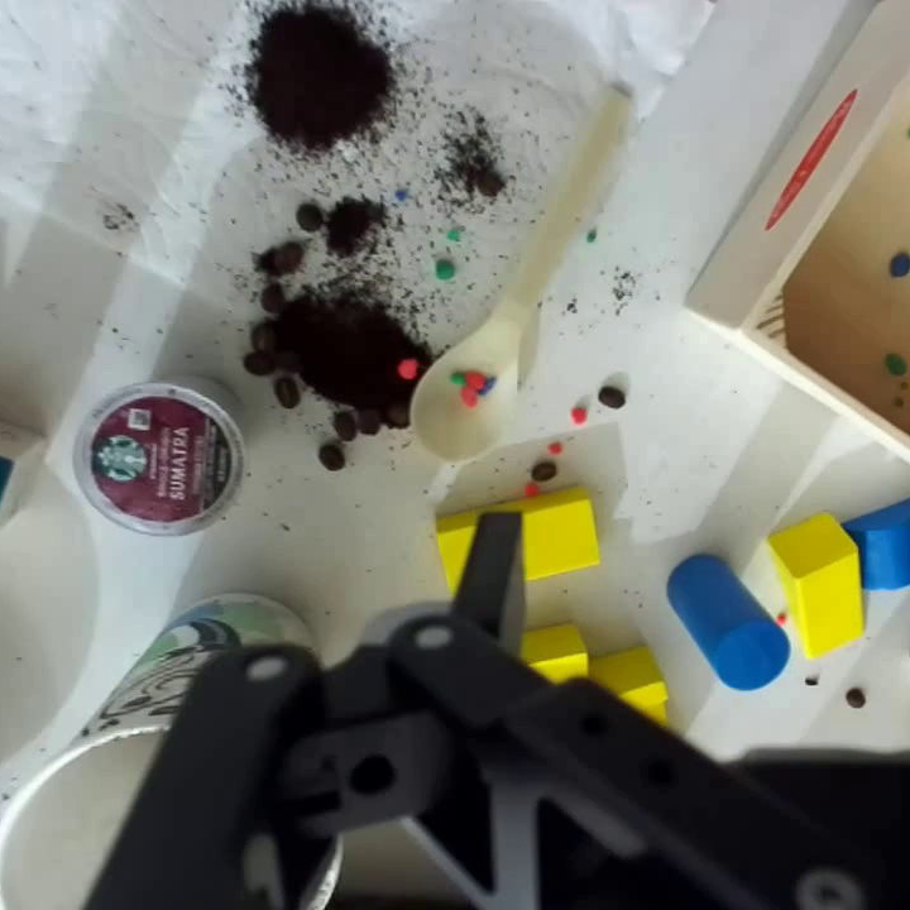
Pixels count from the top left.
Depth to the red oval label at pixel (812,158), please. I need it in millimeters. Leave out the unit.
318
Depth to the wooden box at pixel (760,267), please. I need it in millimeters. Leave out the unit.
309
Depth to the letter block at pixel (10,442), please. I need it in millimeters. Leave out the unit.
302
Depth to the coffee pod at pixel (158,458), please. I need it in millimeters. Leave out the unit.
285
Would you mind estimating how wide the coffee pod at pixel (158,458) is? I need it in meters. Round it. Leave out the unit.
0.05
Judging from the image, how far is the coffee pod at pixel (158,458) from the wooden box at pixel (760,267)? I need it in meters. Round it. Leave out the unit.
0.20
